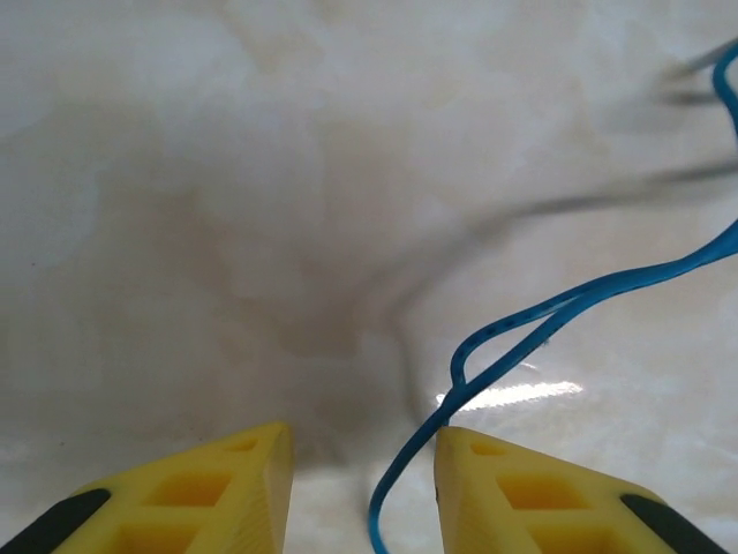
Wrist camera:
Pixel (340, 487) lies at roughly 11 centimeters from the camera.
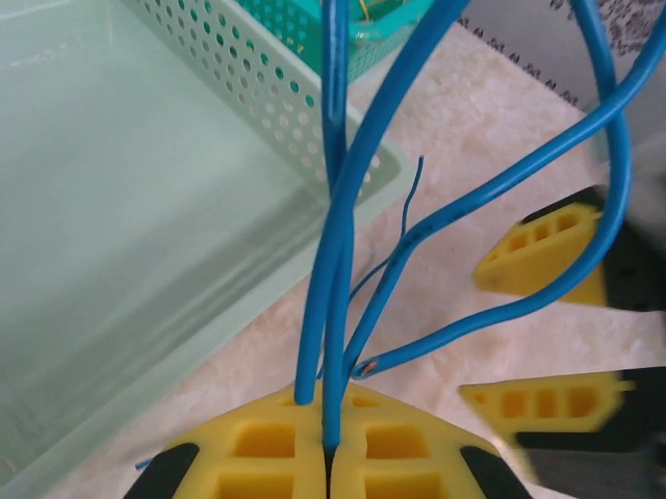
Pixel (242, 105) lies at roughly 32 centimeters from the camera.
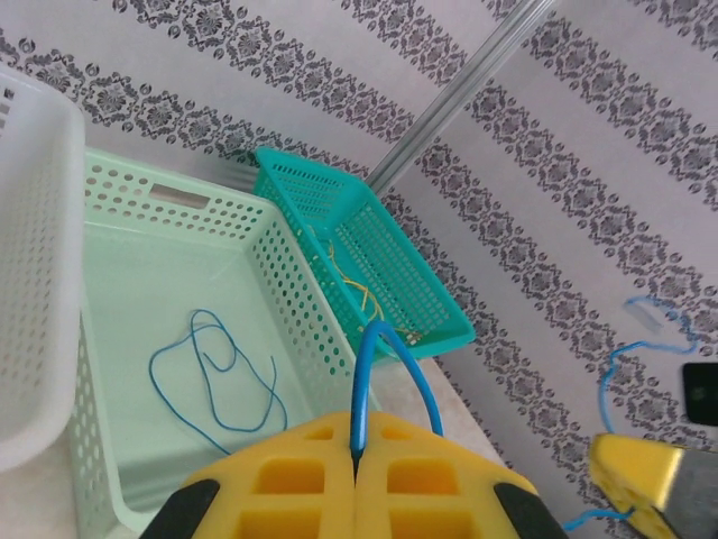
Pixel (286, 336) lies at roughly 52 centimeters from the camera.
